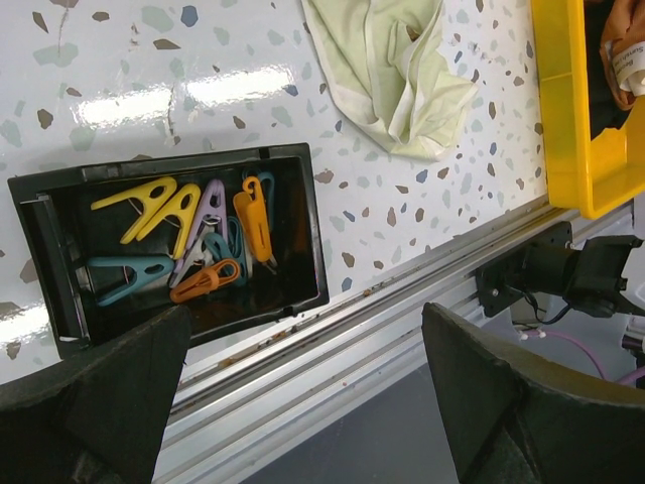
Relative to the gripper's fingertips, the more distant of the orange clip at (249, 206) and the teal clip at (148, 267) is the teal clip.
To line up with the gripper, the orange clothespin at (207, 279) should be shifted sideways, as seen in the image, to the right.
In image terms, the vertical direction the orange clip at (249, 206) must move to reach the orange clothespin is down.
